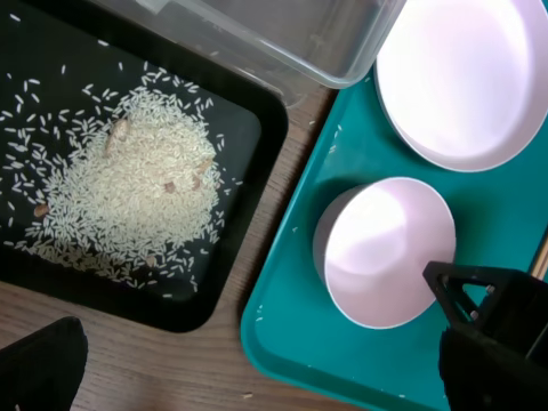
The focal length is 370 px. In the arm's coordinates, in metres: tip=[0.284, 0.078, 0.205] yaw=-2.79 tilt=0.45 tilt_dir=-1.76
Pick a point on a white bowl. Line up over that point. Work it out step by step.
White bowl: at (384, 232)
Going straight down, the gripper lands at: (200, 229)
Gap right in the picture ≈ 0.158 m
Gap up in the picture ≈ -0.004 m
Picture right, in the arm's axes = (cos(yaw), sin(yaw)) = (cos(-2.79), sin(-2.79)) = (-0.939, -0.344)
Picture up, in the arm's axes = (-sin(yaw), cos(yaw)) = (0.344, -0.939)
Move = gap right × picture right + gap up × picture up = 0.158 × (-0.939, -0.344) + (-0.004) × (0.344, -0.939) = (-0.150, -0.051) m
Goal = tip + move = (0.284, 0.078) + (-0.150, -0.051) = (0.134, 0.027) m
Length of the move = √((-0.150)² + (-0.051)²) = 0.158 m
Lined up before moving (within 0.02 m)? 0.158 ≥ 0.02, so no
